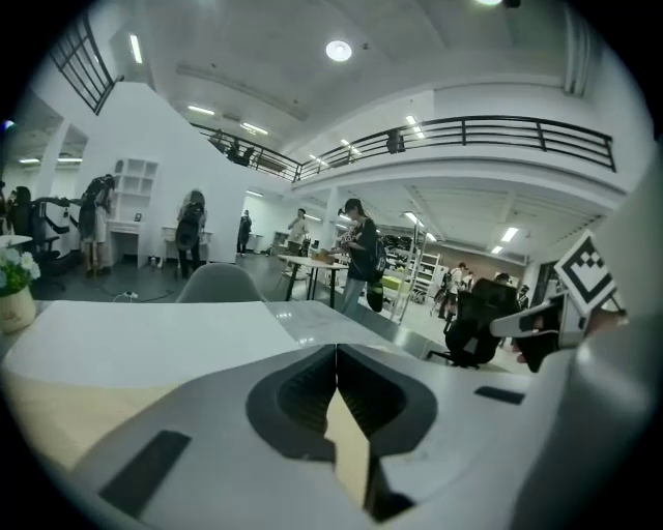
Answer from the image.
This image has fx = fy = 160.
[request] What's the depth to point 378,124? Answer in a sentence.
[reply] Relative to the camera, point 378,124 sits at a depth of 4.14 meters.
[request] Tell me which of point 442,148 and point 264,249 sits nearer to the lens. Answer in a sentence.
[reply] In this photo, of point 442,148 and point 264,249, the one closer to the camera is point 442,148.
[request] closest to cam between point 189,288 and point 372,265? Answer in a sentence.
[reply] Of point 372,265 and point 189,288, the one nearer the lens is point 189,288.
[request] distance camera point 357,243
Answer in a sentence.
[reply] The camera is separated from point 357,243 by 1.63 meters.
